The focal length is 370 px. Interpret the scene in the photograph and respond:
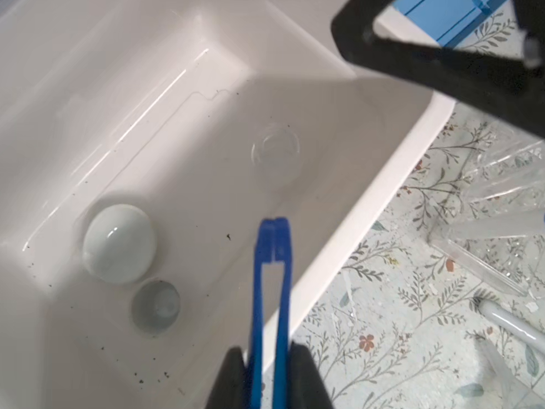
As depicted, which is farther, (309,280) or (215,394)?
(309,280)

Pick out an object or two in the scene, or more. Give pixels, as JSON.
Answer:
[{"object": "dark blue tweezers", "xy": [271, 282]}]

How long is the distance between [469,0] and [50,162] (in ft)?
1.454

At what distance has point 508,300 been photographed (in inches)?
14.12

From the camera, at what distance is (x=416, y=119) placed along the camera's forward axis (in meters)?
0.198

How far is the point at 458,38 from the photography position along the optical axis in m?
0.377

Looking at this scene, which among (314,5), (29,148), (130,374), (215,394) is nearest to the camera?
(215,394)

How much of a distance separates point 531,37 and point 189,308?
1.076 ft

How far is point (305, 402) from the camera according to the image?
0.079 meters

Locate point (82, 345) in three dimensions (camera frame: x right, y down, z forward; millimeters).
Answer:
(-165, 112, 339)

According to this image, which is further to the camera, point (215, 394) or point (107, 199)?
point (107, 199)

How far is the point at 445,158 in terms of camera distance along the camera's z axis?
0.373m

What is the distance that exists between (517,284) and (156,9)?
0.392m

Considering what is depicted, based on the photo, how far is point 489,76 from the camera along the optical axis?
0.092m

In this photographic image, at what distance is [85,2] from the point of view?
0.765 feet

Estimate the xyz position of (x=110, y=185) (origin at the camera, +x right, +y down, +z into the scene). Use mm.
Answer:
(-156, -18, 359)

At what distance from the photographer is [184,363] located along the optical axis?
349 mm

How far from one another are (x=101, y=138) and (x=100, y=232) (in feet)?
0.273
